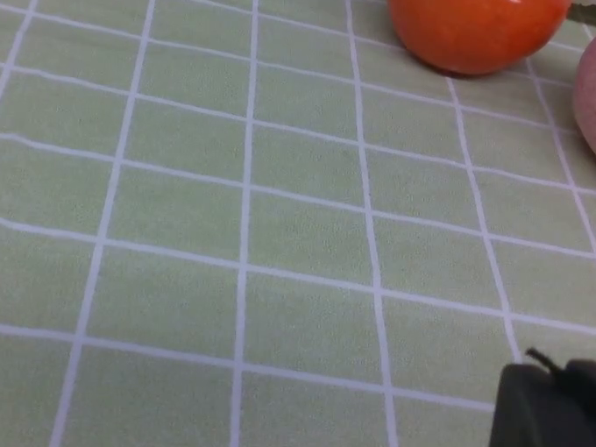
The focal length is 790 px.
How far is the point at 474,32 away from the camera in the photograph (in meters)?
0.34

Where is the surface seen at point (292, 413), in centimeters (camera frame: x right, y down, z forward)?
(-0.2, 5.3, 22.3)

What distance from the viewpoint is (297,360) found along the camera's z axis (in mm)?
236

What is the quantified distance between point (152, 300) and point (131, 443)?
48 mm

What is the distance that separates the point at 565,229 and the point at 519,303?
5.3 centimetres

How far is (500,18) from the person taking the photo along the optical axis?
1.115ft

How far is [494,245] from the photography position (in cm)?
30.0

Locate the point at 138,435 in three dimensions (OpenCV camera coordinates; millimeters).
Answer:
(-41, 55, 204)

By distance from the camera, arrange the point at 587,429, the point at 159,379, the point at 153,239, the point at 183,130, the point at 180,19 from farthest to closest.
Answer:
the point at 180,19, the point at 183,130, the point at 153,239, the point at 159,379, the point at 587,429

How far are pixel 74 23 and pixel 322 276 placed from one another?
0.501 feet

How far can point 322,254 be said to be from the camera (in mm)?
270

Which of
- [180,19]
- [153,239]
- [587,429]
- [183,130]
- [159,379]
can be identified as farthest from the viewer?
[180,19]

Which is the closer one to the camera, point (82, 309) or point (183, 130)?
point (82, 309)

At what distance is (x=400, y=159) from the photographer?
320 millimetres

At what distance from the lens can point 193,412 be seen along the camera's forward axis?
213 mm

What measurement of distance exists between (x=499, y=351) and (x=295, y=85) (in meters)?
0.14

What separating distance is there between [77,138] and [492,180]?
0.542 feet

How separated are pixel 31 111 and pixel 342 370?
142 mm

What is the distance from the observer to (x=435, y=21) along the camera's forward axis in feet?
1.14

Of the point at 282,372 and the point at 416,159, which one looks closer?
the point at 282,372

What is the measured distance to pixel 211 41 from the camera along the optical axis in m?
0.34

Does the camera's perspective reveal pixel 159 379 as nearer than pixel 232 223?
Yes

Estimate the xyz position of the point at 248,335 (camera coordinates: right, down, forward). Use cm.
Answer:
(-1.5, 3.4, 23.7)
